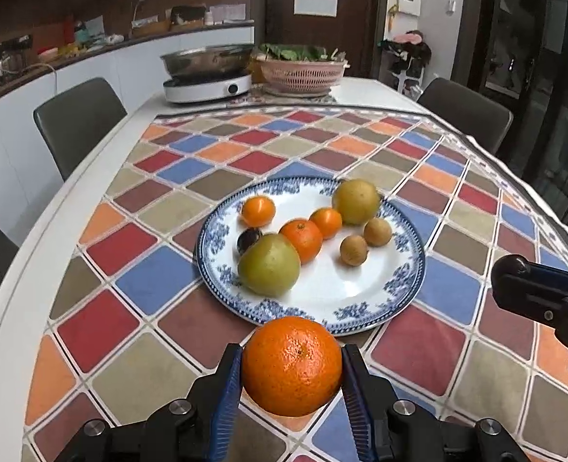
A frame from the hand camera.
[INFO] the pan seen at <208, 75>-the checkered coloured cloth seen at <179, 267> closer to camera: The checkered coloured cloth
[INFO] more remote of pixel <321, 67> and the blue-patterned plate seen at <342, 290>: Pixel <321, 67>
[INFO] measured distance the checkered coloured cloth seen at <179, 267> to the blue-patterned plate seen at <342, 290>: 15.1 cm
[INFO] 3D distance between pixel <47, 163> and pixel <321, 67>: 105.2 cm
